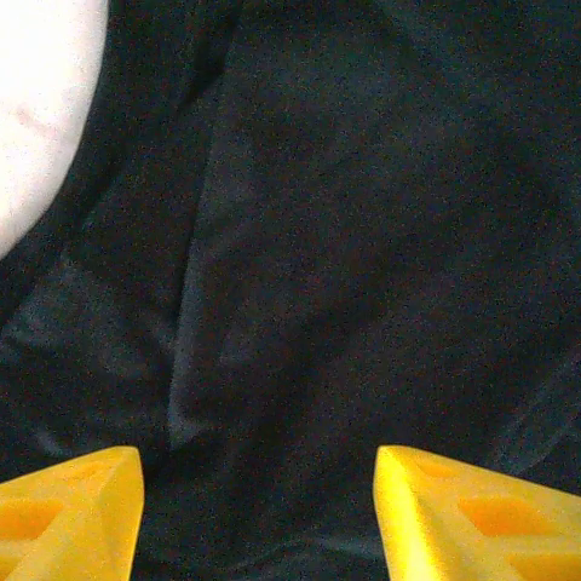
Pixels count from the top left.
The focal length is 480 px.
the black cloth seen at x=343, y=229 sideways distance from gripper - right by 32 mm
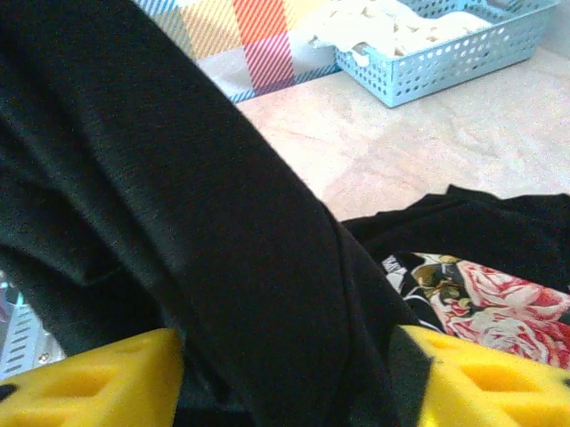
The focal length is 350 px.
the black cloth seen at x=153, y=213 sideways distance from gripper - left by 27 mm
